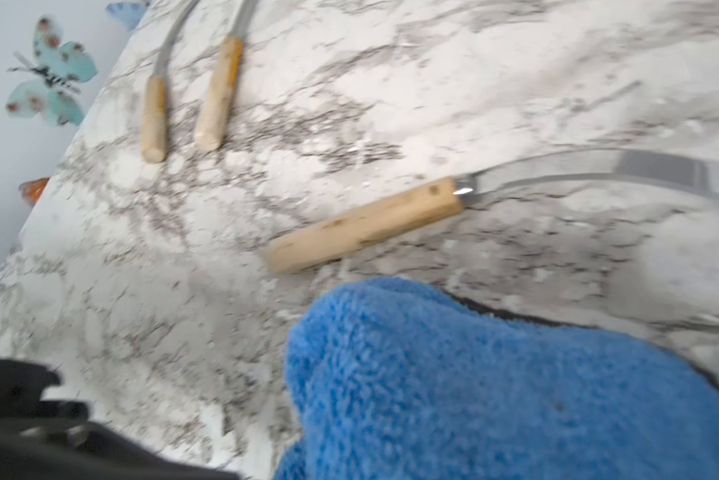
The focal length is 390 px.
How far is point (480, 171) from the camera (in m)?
0.222
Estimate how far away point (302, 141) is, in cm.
32.0
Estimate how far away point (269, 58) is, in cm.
39.4
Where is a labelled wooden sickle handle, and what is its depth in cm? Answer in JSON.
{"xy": [426, 204], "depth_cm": 21.9}
